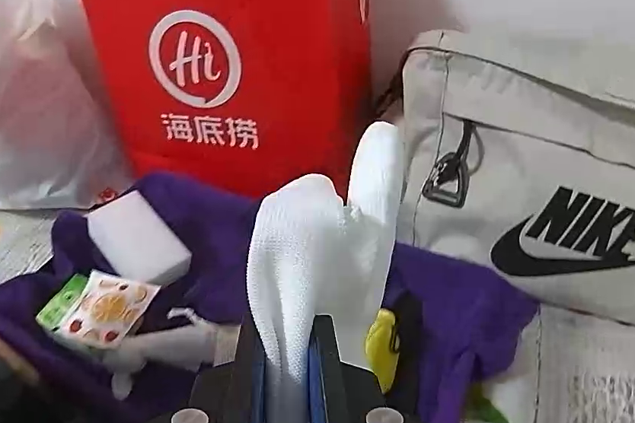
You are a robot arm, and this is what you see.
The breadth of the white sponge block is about 56 mm.
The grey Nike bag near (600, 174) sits 273 mm from the camera.
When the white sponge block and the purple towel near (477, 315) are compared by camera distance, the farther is the white sponge block.
